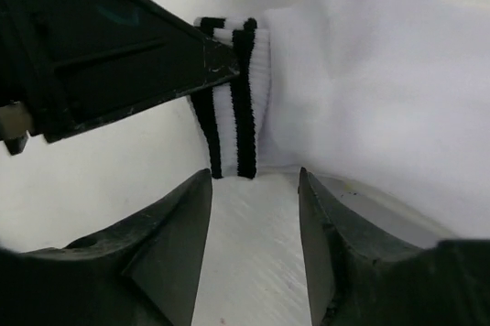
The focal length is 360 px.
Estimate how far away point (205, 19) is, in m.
0.173
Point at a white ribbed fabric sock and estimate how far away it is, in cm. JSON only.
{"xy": [415, 96], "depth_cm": 14.3}
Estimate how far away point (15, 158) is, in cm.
37.4
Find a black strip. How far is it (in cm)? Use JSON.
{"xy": [244, 38], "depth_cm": 16.8}
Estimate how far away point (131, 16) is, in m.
0.138
